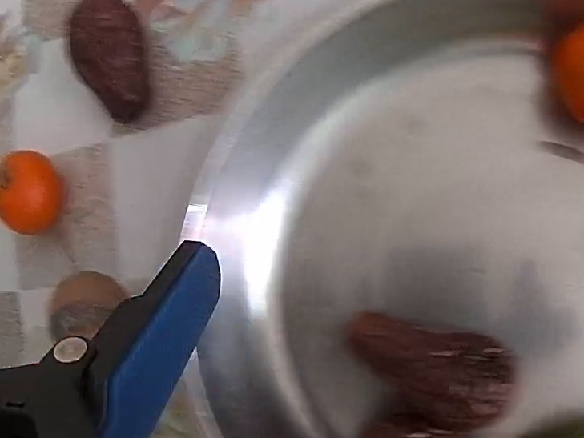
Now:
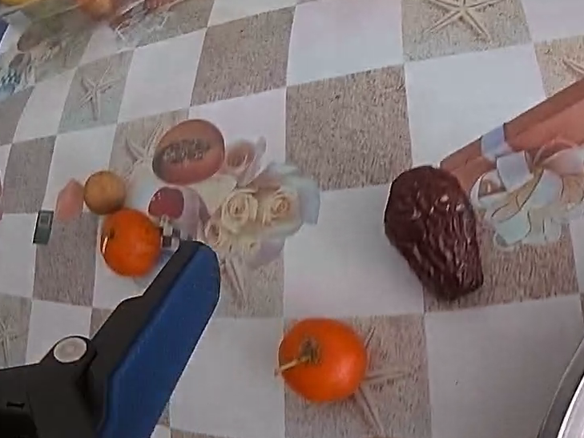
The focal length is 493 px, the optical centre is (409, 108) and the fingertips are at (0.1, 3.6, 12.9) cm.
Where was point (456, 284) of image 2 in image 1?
[119, 100]
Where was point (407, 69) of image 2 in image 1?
out of view
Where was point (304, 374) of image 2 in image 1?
[1, 200]
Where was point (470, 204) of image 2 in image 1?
[142, 27]
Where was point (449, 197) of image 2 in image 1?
[110, 16]
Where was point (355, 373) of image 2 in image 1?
[50, 201]
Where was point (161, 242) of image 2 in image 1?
out of view
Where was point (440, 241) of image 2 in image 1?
[103, 59]
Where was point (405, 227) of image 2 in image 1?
[75, 49]
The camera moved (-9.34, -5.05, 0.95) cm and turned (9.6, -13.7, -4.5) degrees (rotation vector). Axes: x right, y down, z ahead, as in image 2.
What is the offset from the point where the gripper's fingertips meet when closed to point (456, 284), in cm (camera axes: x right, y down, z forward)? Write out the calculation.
In image 1: (119, 100)
Lens distortion: too large to triangulate
Depth by eye: about 18.8 cm
Right of the camera: about 1.9 cm
Down from the camera: about 7.0 cm
From the fingertips = (right, down, depth) - fingertips = (1.9, 7.0, 18.8) - (0.1, 3.6, 12.9) = (1.8, 3.4, 5.9) cm
Between the fingers? no
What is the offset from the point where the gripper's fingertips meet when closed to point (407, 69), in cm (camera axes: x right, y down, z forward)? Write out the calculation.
In image 1: out of view, so can't triangulate
Depth by eye: about 25.8 cm
Right of the camera = (x - centre x) * depth / focal length = (407 - 409) * 25.8 / 493 = -0.1 cm
Down from the camera = (y - centre y) * depth / focal length = (69 - 108) * 25.8 / 493 = -2.0 cm
From the fingertips = (right, down, depth) - fingertips = (-0.1, -2.0, 25.8) - (0.1, 3.6, 12.9) = (-0.2, -5.6, 12.9) cm
Between the fingers? no
